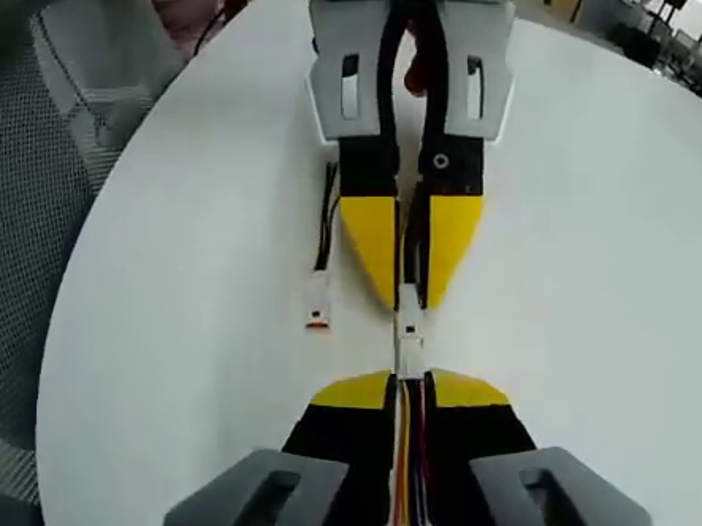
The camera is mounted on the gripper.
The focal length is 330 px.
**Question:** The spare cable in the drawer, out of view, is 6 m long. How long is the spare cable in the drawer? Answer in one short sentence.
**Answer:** The spare cable in the drawer is 6 m long.

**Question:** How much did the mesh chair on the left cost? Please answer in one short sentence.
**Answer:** I can't tell the chair's price from a photo.

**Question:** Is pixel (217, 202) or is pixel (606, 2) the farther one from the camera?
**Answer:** Pixel (606, 2)

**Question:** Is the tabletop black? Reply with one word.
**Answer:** No

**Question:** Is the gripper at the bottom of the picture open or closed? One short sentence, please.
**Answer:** It is closed around the bundle of coloured wires.

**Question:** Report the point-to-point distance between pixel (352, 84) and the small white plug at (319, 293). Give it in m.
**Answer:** 0.090m

